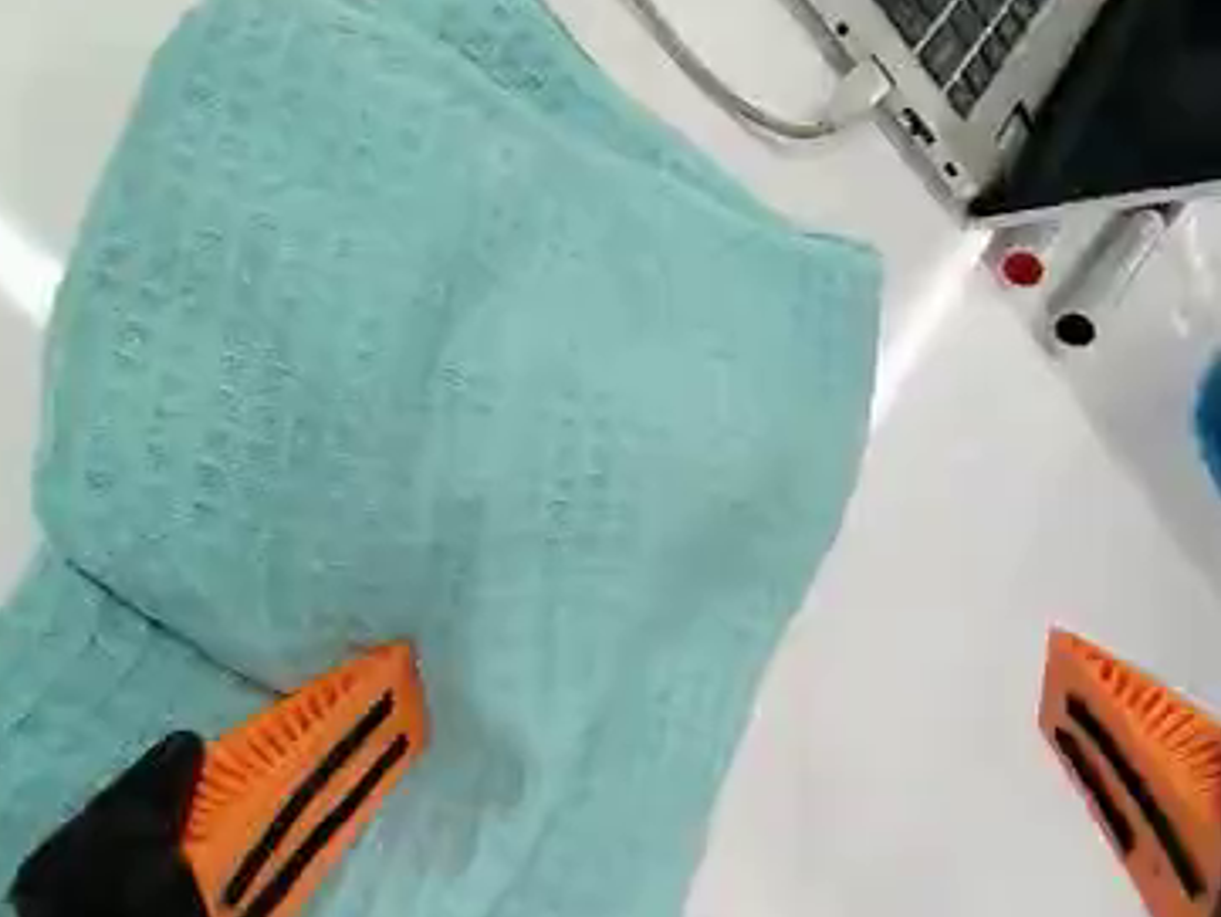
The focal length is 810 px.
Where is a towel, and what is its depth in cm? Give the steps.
Pixel: (478, 346)
Edge pixels: (36, 468), (729, 756)
Apparent size = sqrt((729 - 36)**2 + (756 - 468)**2) = 750 px
Real size ~ 15.6 cm
Distance from the camera = focal length * real size / apparent size = 810 * 15.6 / 750 = 16.8 cm
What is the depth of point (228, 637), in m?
0.15
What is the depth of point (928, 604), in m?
0.27
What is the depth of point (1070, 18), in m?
0.36
